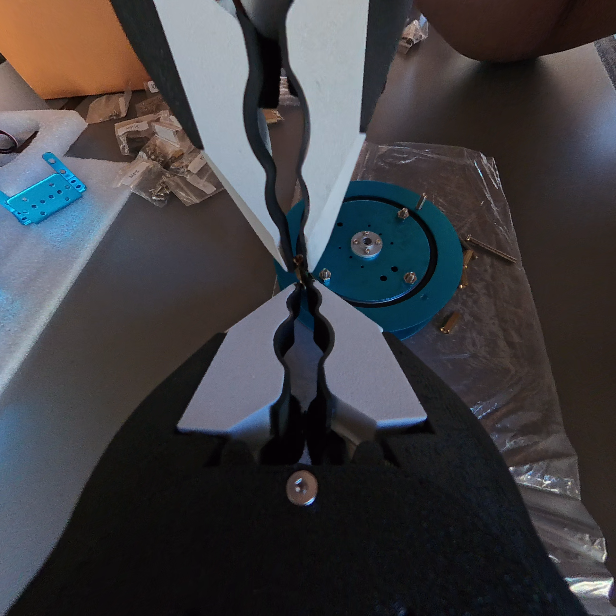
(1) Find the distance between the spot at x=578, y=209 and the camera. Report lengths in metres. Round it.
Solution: 0.20 metres
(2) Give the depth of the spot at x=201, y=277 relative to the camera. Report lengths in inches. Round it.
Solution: 8 inches
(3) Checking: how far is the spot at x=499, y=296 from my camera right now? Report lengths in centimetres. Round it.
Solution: 18 centimetres
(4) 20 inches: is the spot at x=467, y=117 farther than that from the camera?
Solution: Nope
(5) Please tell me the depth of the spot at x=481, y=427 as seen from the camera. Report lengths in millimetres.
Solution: 65 millimetres
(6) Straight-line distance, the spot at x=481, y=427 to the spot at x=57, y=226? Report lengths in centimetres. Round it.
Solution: 31 centimetres
